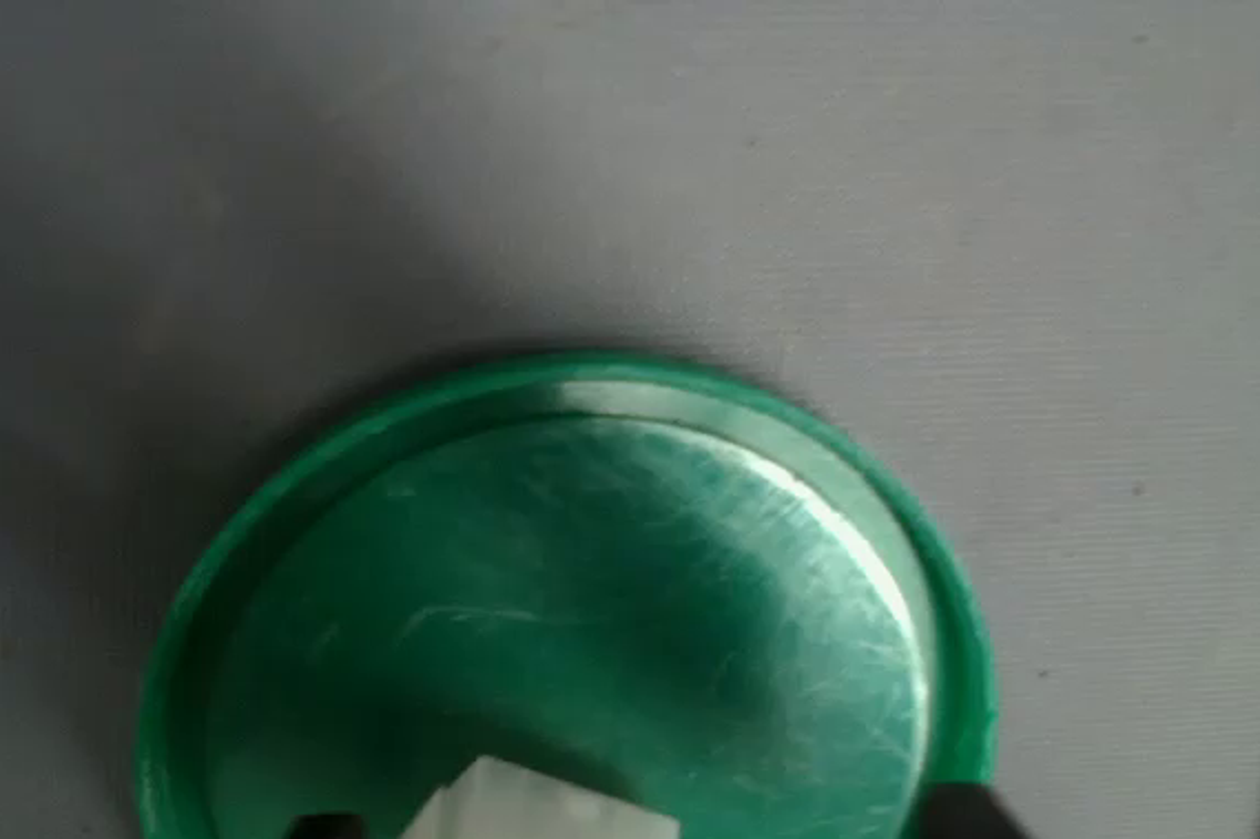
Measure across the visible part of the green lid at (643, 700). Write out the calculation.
Actual span ≈ 8.9 cm
Edge pixels: (182, 590), (965, 778)
Span in the image = √((965 - 182)² + (778 - 590)²) = 805 px
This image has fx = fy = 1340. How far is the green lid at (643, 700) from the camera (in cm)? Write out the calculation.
Depth = focal length × actual span / span in the image = 1340 × 8.9 / 805 = 14.8 cm
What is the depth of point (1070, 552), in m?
0.15
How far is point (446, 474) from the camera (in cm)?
13.6
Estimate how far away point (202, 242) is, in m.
0.12
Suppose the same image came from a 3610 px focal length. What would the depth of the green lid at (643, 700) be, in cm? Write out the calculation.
Depth = focal length × actual span / span in the image = 3610 × 8.9 / 805 = 39.9 cm
